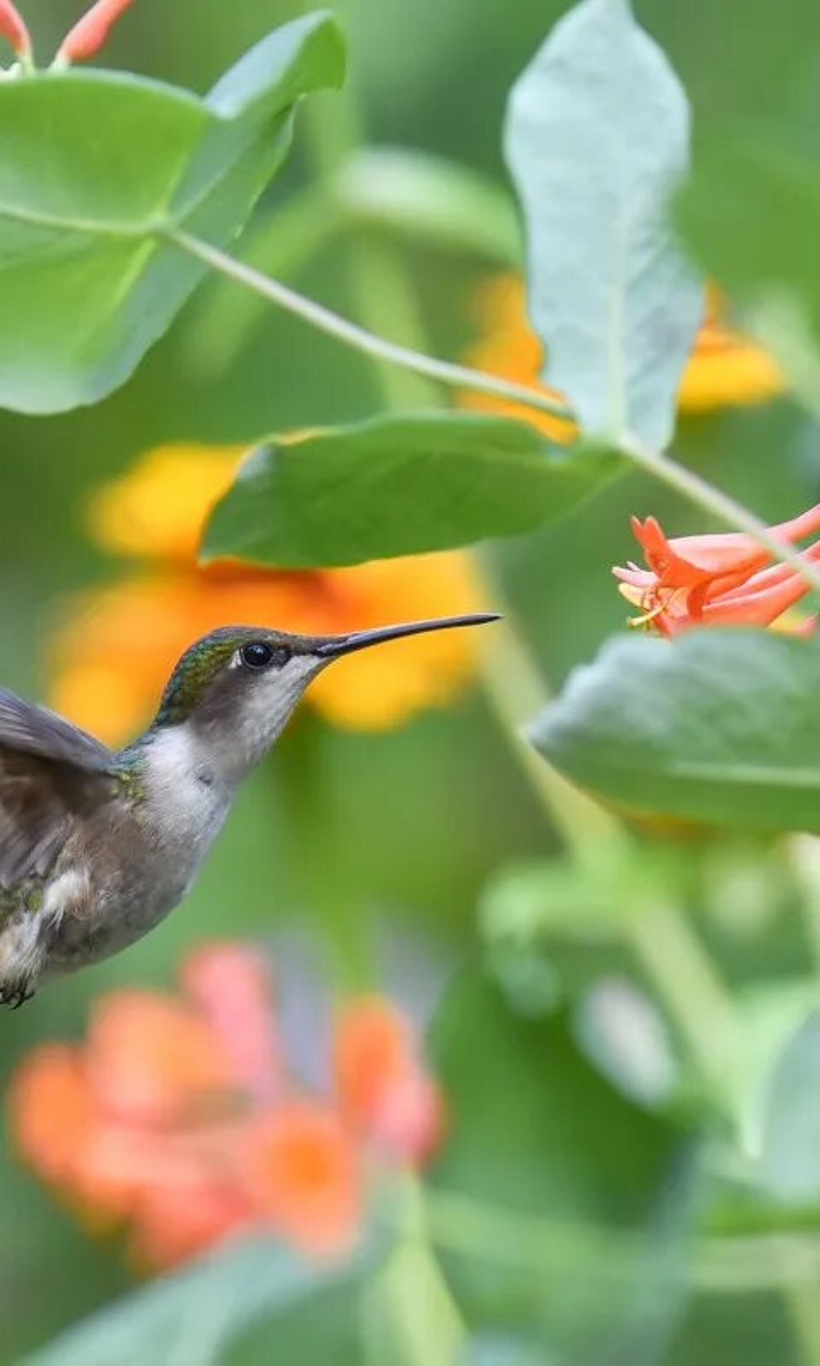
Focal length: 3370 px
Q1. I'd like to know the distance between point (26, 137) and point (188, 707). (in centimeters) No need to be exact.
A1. Straight-line distance, point (26, 137) to point (188, 707): 10cm.

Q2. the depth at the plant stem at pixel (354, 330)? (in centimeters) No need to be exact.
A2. The range from the camera to the plant stem at pixel (354, 330) is 29cm.

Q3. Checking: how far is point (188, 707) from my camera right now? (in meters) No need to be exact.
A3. The distance from the camera to point (188, 707) is 0.37m.

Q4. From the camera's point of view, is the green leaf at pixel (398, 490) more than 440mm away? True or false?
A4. False.

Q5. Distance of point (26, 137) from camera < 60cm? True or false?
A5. True.

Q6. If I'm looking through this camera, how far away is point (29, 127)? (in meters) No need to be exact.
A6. In this image, the depth of point (29, 127) is roughly 0.28m.

